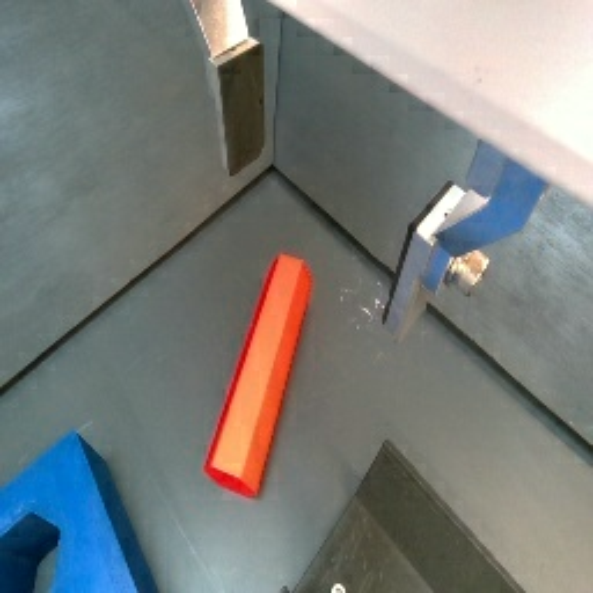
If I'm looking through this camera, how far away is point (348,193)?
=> Point (348,193) is at a depth of 37.5 centimetres.
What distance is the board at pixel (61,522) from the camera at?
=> The board at pixel (61,522) has a depth from the camera of 21.4 centimetres.
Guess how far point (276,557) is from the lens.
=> The photo places point (276,557) at a depth of 25.0 centimetres.
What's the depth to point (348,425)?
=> The depth of point (348,425) is 29.2 centimetres.
